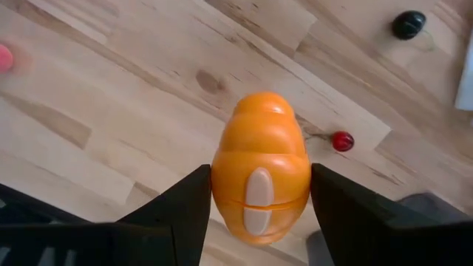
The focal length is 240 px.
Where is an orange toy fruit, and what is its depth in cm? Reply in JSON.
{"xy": [261, 163], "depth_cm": 8.8}
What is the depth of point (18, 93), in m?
0.257
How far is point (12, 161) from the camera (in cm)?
28.7
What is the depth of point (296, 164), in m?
0.091
